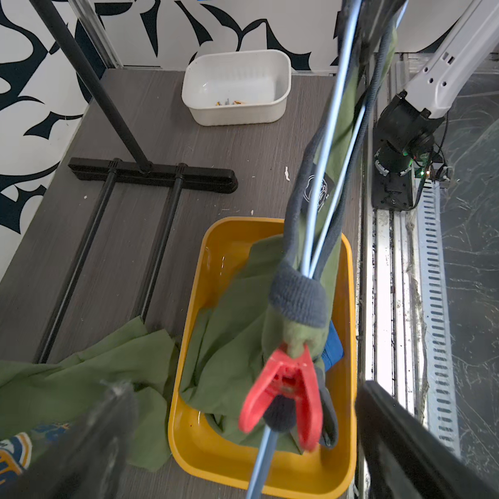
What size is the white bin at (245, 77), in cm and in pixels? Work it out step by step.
Real span: about 25.6 cm
Opposite edges: (182, 91), (290, 84)
Apparent span = sqrt((290 - 182)^2 + (91 - 84)^2) = 108 px
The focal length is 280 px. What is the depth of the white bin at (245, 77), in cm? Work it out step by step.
Depth = focal length * real span / apparent span = 280 * 25.6 / 108 = 66.4 cm
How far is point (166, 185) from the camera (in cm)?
61.4
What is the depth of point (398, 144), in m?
0.480
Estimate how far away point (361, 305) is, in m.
0.483
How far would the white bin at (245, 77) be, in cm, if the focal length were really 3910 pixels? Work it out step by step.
Depth = focal length * real span / apparent span = 3910 * 25.6 / 108 = 926.8 cm
